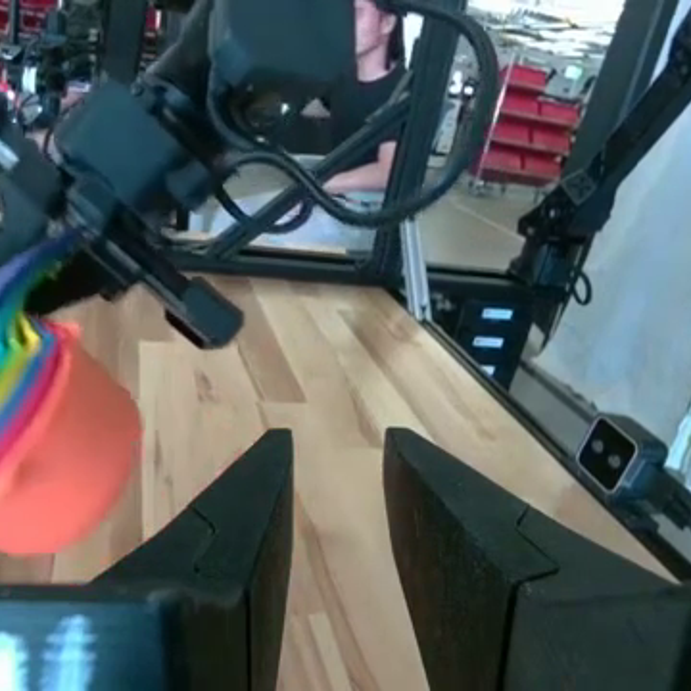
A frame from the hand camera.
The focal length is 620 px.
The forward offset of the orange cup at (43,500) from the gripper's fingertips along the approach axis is 4in.
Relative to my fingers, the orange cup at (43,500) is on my left.
